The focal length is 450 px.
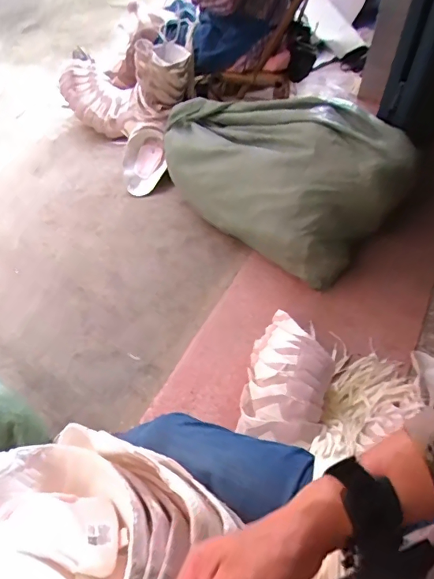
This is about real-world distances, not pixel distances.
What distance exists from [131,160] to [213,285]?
66.2 centimetres

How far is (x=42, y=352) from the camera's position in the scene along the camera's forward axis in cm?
120.2

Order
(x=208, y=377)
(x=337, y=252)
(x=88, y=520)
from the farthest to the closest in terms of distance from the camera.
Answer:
1. (x=337, y=252)
2. (x=208, y=377)
3. (x=88, y=520)

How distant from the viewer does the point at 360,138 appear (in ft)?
3.803

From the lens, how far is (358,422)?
3.131 ft

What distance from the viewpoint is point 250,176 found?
1.241m

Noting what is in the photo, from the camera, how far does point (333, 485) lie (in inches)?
12.11

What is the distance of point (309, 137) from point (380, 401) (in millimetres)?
686

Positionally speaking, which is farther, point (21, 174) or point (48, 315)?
point (21, 174)

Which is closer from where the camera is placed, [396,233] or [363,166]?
[363,166]

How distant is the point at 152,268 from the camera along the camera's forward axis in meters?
1.432

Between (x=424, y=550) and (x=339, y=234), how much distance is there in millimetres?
929

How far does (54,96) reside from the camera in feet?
7.536

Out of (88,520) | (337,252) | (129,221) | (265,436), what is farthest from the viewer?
(129,221)

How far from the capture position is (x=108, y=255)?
1.441 metres

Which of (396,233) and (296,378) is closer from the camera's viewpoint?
(296,378)

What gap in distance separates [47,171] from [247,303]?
3.100ft

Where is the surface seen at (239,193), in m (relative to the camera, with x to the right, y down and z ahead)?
(0.059, -0.250, 1.168)

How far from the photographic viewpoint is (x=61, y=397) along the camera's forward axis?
42.07 inches

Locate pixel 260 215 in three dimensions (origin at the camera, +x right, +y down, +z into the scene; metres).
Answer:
(0.112, -0.190, 1.158)

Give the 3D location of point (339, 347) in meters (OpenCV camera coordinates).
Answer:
(0.310, 0.147, 1.138)

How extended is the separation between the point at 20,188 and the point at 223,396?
1.098 metres

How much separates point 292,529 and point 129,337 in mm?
990
